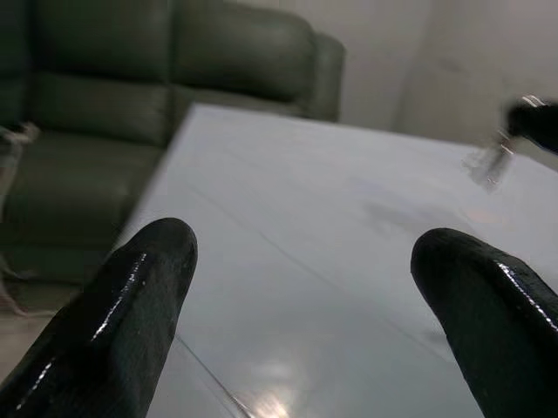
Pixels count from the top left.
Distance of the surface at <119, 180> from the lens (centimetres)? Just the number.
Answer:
87.8
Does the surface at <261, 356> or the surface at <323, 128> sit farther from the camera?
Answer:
surface at <323, 128>
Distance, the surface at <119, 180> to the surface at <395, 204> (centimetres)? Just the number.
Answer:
71.5
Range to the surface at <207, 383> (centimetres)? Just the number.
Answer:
17.1
